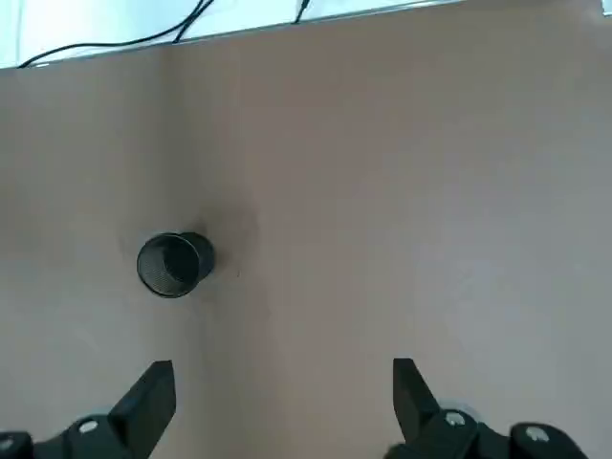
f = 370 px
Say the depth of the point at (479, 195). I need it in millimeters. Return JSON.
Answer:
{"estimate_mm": 604}
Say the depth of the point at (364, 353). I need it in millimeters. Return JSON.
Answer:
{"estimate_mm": 612}
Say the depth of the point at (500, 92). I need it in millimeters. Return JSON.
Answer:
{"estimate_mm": 597}
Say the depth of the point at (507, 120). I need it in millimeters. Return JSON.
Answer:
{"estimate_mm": 599}
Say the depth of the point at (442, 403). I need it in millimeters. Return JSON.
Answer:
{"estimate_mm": 617}
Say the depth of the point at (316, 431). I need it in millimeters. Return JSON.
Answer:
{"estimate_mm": 616}
